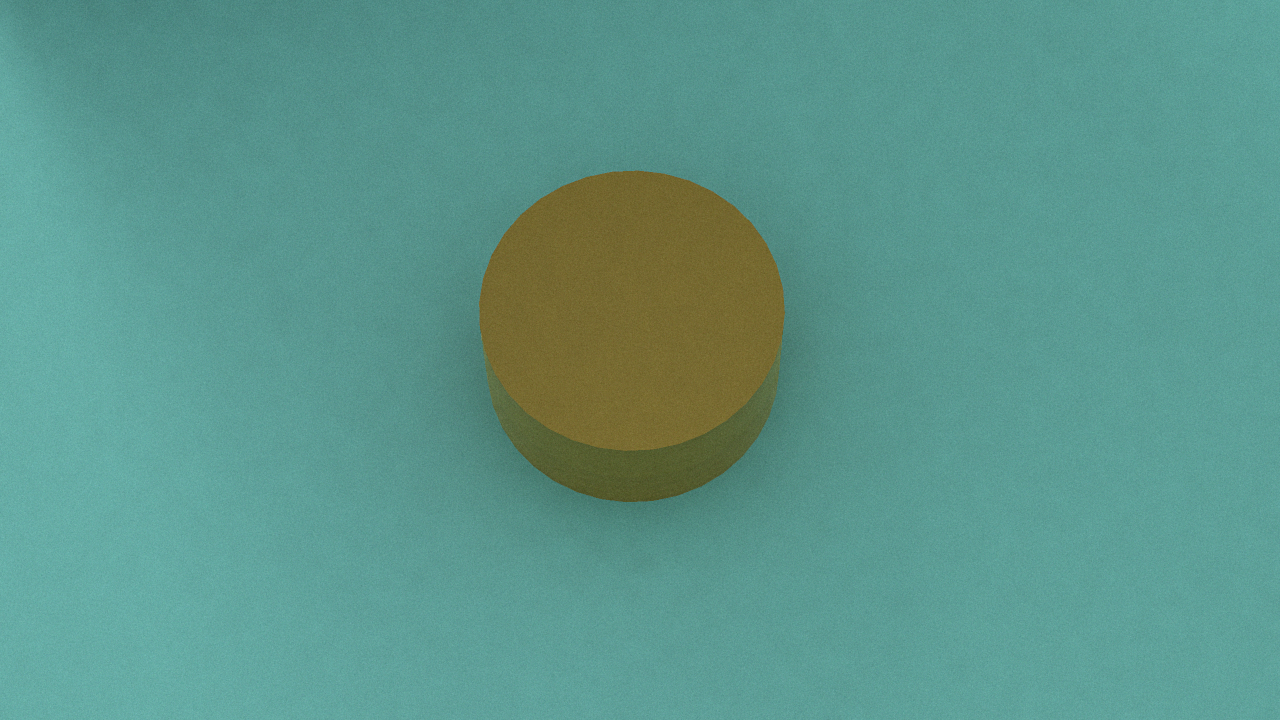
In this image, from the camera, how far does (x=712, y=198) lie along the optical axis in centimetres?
41.6

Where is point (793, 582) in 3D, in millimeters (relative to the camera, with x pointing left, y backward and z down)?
(-22, -416, 32)

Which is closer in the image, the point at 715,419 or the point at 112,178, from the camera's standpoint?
the point at 715,419

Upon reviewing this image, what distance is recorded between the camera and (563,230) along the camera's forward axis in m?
0.415

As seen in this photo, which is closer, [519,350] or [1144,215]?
[519,350]

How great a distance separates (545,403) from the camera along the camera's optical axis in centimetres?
40.4

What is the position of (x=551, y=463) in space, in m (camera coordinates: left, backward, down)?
(0.013, -0.416, 0.015)

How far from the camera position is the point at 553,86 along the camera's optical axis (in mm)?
447

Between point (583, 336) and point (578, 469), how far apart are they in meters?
0.019

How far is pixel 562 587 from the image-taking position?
0.416m

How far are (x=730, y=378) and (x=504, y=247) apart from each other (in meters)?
0.038

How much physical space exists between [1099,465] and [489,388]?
9.0 centimetres

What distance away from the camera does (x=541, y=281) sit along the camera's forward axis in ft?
1.350

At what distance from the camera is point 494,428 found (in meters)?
0.426

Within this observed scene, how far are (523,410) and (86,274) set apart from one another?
0.076m

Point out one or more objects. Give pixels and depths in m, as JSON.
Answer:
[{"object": "cylinder", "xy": [632, 335], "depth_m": 0.408}]

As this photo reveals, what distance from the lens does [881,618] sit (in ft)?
1.358
